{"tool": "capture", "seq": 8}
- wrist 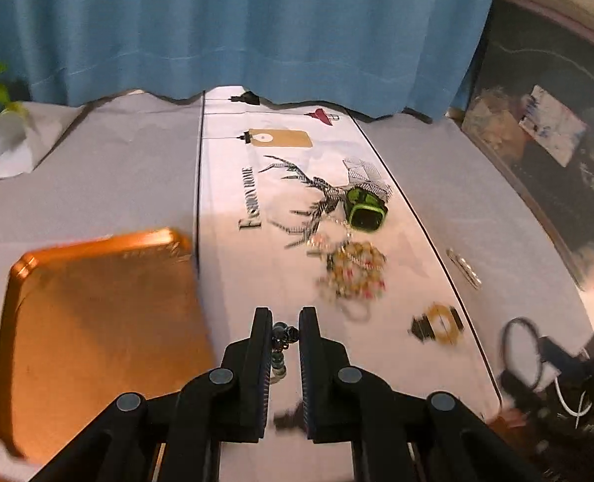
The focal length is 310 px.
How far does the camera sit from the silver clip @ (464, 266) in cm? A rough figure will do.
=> 40
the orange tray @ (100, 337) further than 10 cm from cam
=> Yes.
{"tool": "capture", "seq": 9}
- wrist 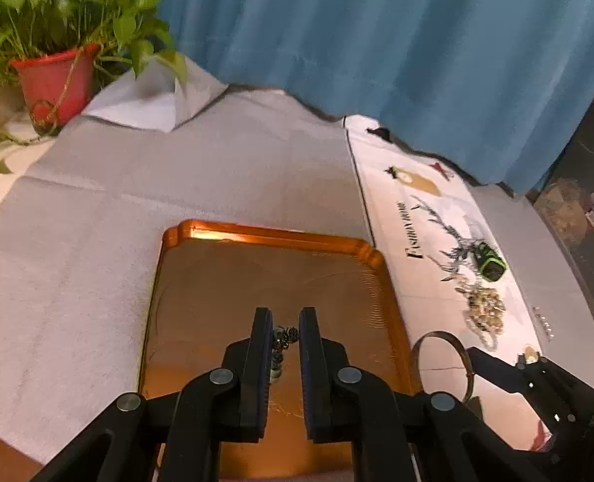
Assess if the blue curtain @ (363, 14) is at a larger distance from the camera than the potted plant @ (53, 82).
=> Yes.
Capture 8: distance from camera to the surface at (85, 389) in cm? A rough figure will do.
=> 22
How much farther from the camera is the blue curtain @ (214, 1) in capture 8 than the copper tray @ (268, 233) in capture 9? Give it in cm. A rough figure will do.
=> 8
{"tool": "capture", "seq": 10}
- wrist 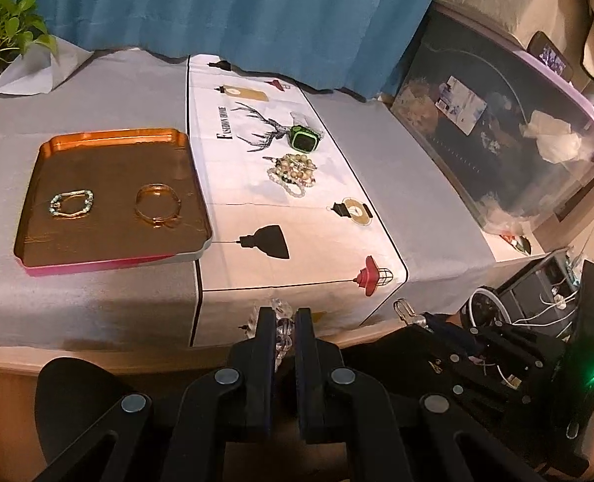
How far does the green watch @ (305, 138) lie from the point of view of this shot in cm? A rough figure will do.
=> 56
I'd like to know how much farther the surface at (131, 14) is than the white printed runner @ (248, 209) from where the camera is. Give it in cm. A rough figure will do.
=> 10
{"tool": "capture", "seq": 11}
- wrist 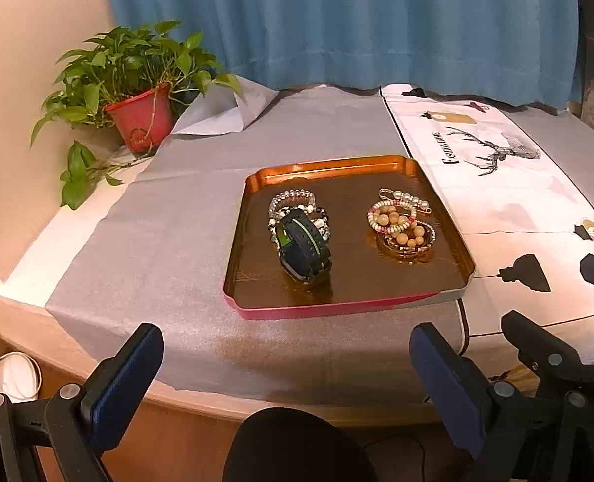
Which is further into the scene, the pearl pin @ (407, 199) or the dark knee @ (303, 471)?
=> pearl pin
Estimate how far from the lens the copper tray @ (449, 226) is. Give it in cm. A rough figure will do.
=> 32
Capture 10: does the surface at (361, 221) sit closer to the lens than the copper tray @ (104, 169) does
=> No.
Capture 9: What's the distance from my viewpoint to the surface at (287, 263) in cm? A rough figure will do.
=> 34
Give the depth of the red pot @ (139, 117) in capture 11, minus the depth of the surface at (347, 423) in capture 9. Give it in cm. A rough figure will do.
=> 47
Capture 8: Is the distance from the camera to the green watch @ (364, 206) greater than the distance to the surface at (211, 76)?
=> No.
